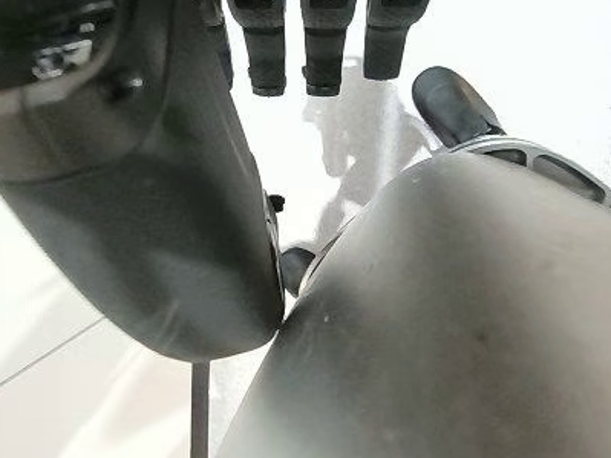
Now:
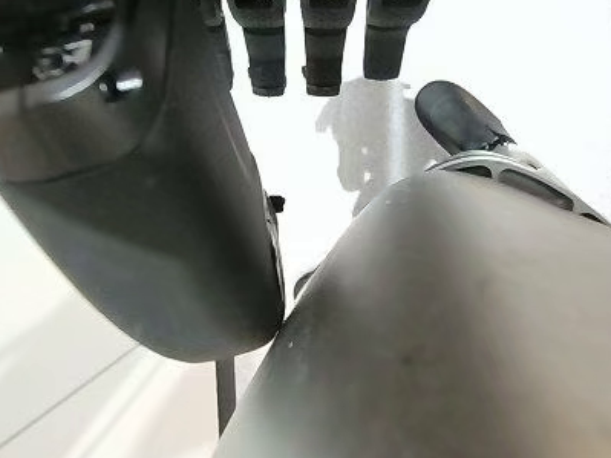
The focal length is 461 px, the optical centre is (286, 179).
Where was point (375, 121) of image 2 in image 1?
[373, 103]
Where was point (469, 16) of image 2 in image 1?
[475, 4]
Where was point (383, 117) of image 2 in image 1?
[381, 99]
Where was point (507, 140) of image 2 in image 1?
[502, 132]
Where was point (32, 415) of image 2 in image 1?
[15, 373]
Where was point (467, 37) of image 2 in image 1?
[472, 26]
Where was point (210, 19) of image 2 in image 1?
on the gripper
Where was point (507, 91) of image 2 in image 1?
[506, 83]
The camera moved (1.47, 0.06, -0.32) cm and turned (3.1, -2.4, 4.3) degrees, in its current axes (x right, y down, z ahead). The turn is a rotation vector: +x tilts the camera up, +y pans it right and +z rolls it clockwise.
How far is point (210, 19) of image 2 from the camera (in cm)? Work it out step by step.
Same point in image 1: it moves with the camera, so can't triangulate
Estimated depth: about 12.0 cm
